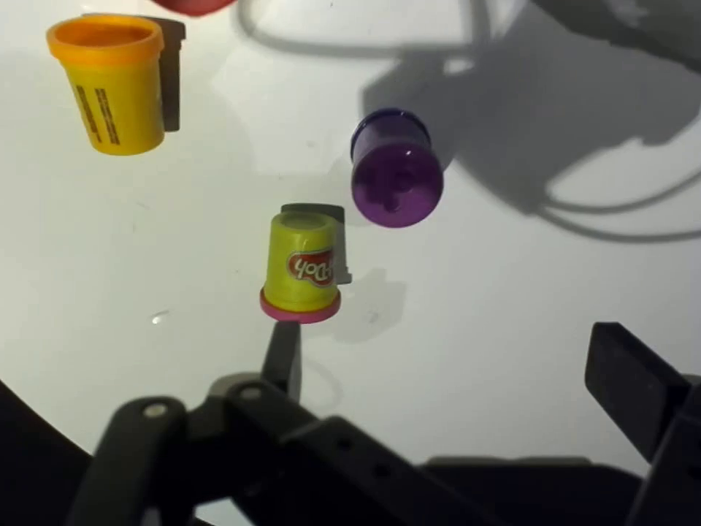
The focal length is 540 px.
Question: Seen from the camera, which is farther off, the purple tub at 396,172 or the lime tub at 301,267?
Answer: The lime tub

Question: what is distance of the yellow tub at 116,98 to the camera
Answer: 25 cm

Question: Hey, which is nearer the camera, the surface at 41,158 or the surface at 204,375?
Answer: The surface at 41,158

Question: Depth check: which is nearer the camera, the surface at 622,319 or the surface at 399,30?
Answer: The surface at 399,30

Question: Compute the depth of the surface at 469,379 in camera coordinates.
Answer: 41 cm

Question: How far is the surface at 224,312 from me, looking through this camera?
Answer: 37 cm

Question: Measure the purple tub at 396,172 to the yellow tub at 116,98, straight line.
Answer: 13 cm

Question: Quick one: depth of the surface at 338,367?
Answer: 40 cm

